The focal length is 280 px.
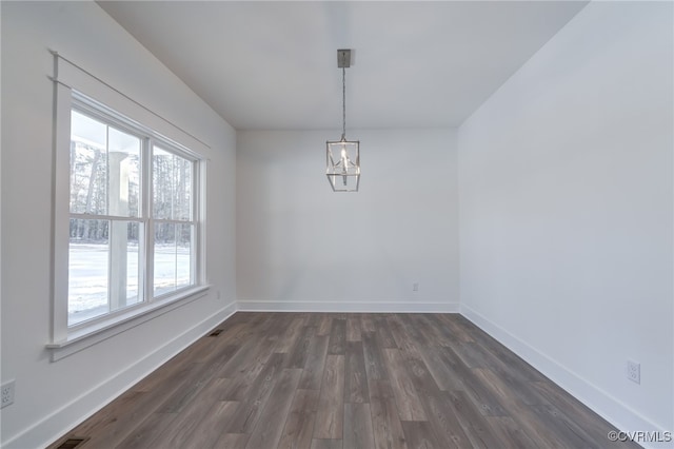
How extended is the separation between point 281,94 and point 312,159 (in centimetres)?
128

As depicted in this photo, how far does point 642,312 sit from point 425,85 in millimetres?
2612

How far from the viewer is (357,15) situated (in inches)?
80.6

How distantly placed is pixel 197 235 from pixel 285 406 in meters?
2.30

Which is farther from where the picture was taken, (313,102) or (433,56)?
(313,102)

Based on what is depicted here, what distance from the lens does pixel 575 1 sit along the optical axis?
1937mm

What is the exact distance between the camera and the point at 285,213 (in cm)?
439

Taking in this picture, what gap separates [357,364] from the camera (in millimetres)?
2605

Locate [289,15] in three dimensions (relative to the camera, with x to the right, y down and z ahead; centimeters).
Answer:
(-35, -154, 205)

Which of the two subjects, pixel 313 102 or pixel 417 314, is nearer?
pixel 313 102

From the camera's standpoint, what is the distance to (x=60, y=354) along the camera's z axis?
1698 mm

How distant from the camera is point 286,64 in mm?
2654

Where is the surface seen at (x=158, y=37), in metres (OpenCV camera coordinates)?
(-1.46, -1.53, 2.29)

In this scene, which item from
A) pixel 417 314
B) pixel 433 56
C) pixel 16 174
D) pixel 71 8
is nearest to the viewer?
pixel 16 174

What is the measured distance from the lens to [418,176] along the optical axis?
171 inches

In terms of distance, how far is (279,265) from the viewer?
438 centimetres

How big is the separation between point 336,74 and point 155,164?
1996 millimetres

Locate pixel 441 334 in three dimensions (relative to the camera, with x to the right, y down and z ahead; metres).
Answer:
(1.26, 1.33, 3.36)

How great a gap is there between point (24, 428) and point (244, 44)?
9.58 feet

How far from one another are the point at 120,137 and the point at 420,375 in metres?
3.20

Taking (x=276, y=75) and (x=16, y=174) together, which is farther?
(x=276, y=75)

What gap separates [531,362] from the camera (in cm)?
257

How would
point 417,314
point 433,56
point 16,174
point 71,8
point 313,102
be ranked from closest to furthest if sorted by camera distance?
1. point 16,174
2. point 71,8
3. point 433,56
4. point 313,102
5. point 417,314
